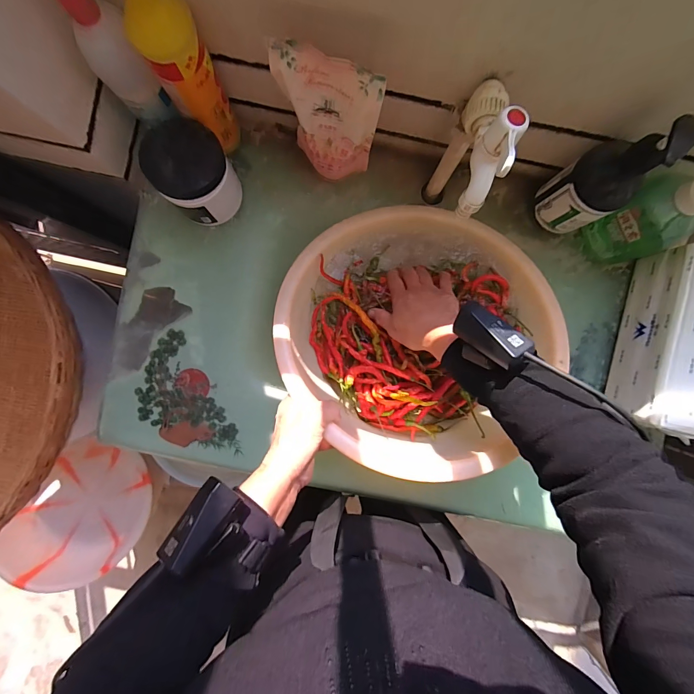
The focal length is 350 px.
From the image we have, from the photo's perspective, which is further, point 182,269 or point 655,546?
point 182,269

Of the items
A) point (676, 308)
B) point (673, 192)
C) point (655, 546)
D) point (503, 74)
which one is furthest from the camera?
point (676, 308)

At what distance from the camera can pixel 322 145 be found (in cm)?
41.6

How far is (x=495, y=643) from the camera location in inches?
8.50

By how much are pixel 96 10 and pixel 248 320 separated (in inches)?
12.80

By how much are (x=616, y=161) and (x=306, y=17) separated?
1.059 feet

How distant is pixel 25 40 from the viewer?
0.972 ft

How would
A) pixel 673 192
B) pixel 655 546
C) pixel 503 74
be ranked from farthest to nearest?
1. pixel 673 192
2. pixel 503 74
3. pixel 655 546

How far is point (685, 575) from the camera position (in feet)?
0.625

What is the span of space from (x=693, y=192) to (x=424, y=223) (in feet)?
0.899

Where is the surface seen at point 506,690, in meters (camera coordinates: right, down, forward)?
(0.085, 0.184, 0.187)

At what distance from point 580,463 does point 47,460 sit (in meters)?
0.557

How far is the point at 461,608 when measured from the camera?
244mm

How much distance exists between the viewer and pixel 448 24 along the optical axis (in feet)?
0.961

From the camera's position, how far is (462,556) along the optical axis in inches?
14.95

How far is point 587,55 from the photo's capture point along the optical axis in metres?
0.299

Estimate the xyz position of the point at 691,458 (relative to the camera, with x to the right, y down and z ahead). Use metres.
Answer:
(0.864, 0.278, 0.876)

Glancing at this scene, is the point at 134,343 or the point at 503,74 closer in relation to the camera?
the point at 503,74

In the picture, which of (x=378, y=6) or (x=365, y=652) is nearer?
(x=365, y=652)

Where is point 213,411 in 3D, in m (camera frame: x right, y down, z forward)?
(-0.181, 0.087, 0.472)

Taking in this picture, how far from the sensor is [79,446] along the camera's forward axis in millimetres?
849

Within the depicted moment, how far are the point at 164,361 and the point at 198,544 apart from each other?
0.900 ft

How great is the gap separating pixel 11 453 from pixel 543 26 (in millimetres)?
773
